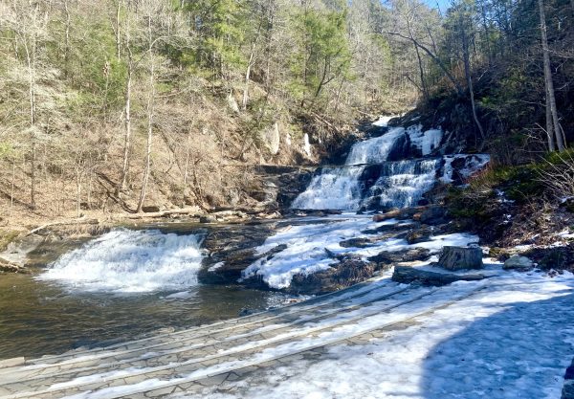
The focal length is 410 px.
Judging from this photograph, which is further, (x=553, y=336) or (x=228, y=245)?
(x=228, y=245)

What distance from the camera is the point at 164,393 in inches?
129

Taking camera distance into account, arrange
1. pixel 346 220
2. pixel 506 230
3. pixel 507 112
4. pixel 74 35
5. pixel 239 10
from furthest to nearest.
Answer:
pixel 239 10 → pixel 74 35 → pixel 507 112 → pixel 346 220 → pixel 506 230

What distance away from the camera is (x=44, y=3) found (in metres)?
24.2

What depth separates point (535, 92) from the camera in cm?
1819

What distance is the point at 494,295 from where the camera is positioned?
5762 millimetres

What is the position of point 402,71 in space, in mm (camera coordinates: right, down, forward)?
(13462, -14970, 47531)

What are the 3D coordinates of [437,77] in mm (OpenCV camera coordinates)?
(13142, -10597, 35500)

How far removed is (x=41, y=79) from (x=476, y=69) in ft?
88.2

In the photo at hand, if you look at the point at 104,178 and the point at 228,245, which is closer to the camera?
the point at 228,245

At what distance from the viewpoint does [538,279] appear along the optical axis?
21.3 ft

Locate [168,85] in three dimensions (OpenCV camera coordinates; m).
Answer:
(-7.63, -7.36, 26.30)

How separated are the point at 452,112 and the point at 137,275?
70.7 feet

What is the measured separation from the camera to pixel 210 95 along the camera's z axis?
97.8 feet

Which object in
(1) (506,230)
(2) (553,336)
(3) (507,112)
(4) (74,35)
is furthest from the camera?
(4) (74,35)

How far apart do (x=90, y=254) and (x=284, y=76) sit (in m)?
25.6

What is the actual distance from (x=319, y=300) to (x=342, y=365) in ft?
9.81

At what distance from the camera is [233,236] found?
14164mm

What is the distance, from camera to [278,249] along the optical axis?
486 inches

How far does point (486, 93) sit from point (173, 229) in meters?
20.0

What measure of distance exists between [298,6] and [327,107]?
11.3m

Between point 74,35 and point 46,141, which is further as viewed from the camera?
point 74,35

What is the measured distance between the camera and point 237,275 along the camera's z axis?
11602 millimetres
